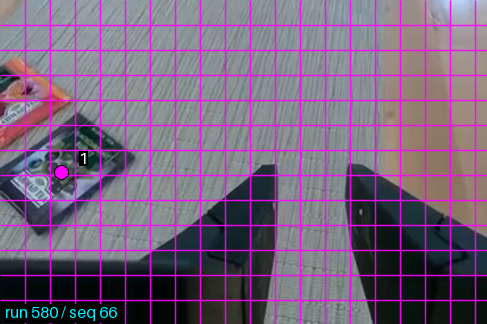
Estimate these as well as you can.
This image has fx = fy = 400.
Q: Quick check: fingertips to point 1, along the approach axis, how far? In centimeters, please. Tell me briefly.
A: Around 15.9cm to go.
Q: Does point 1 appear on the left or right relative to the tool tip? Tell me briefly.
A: left
